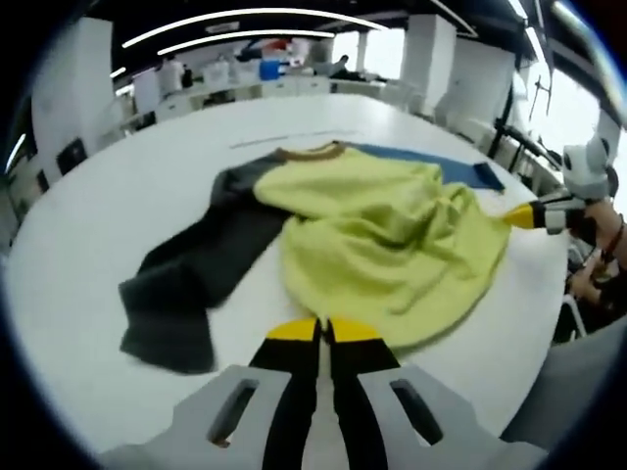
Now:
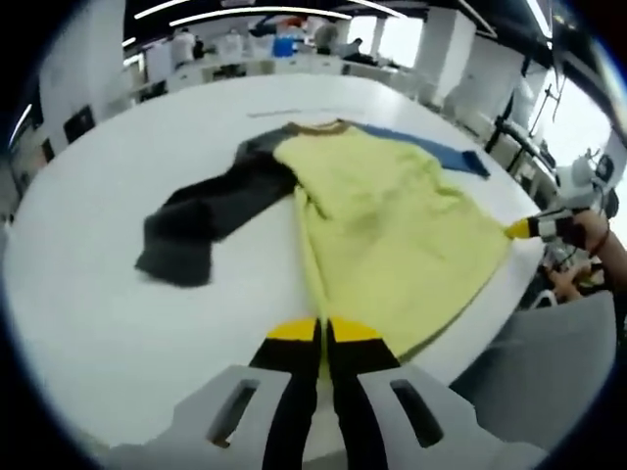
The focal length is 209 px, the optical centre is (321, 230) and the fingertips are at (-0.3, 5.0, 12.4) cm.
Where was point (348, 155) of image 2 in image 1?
[347, 179]
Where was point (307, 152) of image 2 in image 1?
[299, 180]
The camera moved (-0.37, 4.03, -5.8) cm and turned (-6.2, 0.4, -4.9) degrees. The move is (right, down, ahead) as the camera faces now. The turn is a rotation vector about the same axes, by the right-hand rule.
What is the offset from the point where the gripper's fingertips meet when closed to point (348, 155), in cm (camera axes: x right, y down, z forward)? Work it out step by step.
Same point in image 1: (347, 179)
Lens distortion: too large to triangulate
Depth ≈ 27.8 cm
Right of the camera ≈ 3.8 cm
Down from the camera ≈ -10.5 cm
Offset = (right, down, depth) - fingertips = (3.8, -10.5, 27.8) - (-0.3, 5.0, 12.4) = (4.1, -15.5, 15.4) cm
Between the fingers? no
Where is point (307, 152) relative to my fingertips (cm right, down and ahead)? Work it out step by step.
Same point in image 1: (299, 180)
Lens distortion: too large to triangulate
Depth ≈ 26.7 cm
Right of the camera ≈ -1.9 cm
Down from the camera ≈ -10.5 cm
Offset = (right, down, depth) - fingertips = (-1.9, -10.5, 26.7) - (-0.3, 5.0, 12.4) = (-1.6, -15.5, 14.3) cm
Between the fingers? no
